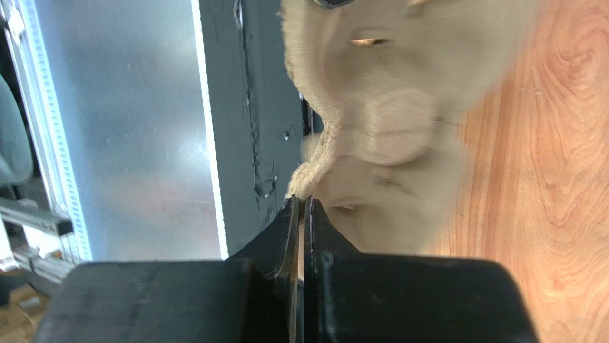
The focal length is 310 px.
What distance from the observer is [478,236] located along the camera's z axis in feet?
0.817

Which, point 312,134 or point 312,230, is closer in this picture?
point 312,230

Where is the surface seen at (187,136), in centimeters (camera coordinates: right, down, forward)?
(-13.9, -4.2, 37.8)

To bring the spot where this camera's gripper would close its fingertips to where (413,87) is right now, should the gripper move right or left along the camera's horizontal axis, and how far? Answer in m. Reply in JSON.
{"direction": "right", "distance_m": 0.065}

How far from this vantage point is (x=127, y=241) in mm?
497

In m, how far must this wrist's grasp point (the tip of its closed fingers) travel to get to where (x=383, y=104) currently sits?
0.069

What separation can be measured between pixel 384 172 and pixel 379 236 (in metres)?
0.038

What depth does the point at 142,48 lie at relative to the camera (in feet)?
1.252

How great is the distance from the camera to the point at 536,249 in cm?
23.1

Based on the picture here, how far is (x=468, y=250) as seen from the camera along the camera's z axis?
255mm

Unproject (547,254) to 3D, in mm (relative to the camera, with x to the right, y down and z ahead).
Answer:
(186, 63, 229)

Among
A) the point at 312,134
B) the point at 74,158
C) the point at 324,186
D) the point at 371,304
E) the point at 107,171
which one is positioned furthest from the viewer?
the point at 74,158

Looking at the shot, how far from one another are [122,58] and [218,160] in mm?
200

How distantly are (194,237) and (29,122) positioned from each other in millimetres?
438

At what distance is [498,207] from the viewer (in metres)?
0.238

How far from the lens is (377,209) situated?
0.603 feet

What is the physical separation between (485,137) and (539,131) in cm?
3.4

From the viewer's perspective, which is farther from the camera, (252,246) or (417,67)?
(417,67)

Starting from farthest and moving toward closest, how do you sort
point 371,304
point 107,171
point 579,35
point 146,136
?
point 107,171 → point 146,136 → point 579,35 → point 371,304

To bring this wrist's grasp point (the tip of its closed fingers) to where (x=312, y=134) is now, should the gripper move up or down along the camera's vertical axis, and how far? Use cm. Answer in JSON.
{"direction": "up", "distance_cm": 5.2}

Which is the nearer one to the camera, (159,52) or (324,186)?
(324,186)

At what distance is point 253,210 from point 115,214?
28.8 cm

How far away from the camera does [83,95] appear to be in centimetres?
46.7

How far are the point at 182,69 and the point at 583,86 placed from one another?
0.366 m

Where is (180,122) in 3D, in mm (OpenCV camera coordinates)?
(-149, -60, 379)

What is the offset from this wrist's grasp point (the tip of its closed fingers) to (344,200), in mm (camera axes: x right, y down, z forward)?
(25, 0, 24)

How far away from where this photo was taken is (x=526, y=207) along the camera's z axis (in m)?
0.229
